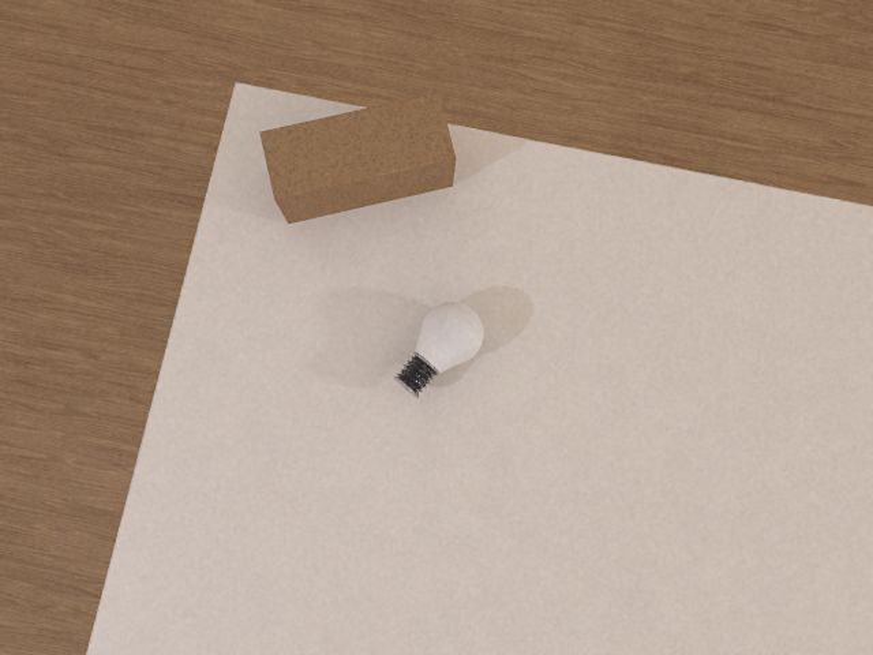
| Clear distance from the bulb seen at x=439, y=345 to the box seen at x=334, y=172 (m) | 0.099 |
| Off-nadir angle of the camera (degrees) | 10 |
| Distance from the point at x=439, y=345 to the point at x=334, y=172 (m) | 0.152 |
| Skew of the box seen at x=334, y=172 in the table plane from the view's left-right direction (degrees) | 14 |
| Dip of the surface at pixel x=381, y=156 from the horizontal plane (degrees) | 0 |
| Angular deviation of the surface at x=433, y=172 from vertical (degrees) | 0 |
